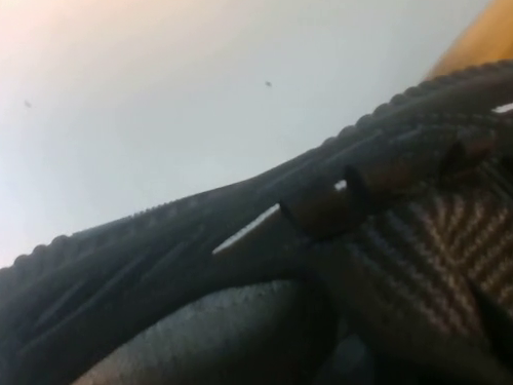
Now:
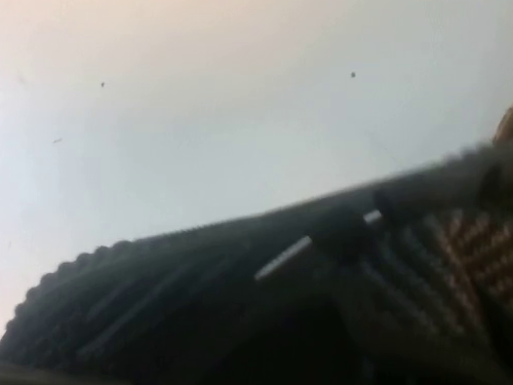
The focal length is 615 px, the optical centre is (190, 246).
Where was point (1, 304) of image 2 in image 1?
out of view
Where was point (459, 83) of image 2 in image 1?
[372, 92]
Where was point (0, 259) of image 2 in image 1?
out of view
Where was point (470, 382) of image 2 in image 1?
on the gripper
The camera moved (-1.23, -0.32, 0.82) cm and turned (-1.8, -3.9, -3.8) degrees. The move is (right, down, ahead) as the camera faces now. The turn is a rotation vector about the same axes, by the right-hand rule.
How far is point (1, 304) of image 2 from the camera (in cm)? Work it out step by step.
Same point in image 1: out of view, so can't triangulate
Estimated depth ~ 44.1 cm
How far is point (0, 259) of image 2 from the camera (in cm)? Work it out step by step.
Same point in image 1: out of view, so can't triangulate
Estimated depth ~ 44.3 cm
